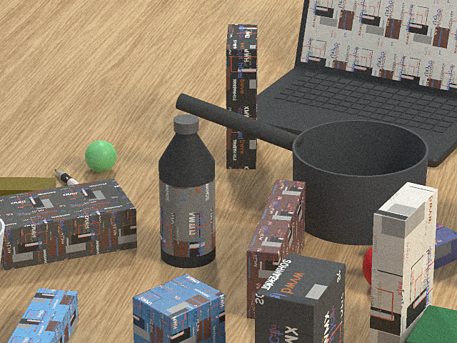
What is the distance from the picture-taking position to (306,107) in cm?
252.5

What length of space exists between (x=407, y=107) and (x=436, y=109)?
0.042 metres

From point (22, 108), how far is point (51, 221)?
0.476 m

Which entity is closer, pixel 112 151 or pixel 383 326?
pixel 383 326

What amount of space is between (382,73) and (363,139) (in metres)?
0.335

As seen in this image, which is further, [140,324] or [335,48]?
[335,48]

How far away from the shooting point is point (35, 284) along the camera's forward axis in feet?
6.845

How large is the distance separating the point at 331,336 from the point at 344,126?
550 mm

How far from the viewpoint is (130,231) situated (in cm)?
215.4

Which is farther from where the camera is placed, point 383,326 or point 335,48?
point 335,48

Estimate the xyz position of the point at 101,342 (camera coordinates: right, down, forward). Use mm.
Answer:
(-141, 190, 1965)

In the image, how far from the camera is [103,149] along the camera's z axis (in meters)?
2.338

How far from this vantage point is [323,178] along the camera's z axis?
214.6 centimetres

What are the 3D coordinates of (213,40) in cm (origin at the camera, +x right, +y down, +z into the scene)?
(-2.4, -20.8, 279.8)

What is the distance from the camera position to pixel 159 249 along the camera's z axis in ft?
7.101

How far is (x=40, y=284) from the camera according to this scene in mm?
2085

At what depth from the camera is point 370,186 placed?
213.3cm
